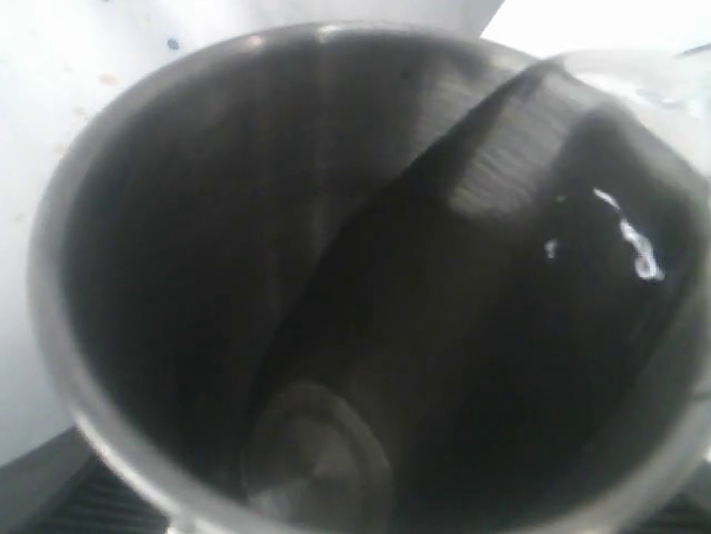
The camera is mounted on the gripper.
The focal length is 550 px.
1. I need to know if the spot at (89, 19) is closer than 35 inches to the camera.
yep
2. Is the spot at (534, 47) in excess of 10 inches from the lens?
yep
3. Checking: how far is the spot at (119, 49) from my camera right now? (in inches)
approx. 17.2 inches
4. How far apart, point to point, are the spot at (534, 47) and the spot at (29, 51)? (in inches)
approx. 14.7 inches
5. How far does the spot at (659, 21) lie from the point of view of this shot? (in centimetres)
approx. 33.2 centimetres
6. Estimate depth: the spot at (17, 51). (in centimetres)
approx. 41.1 centimetres
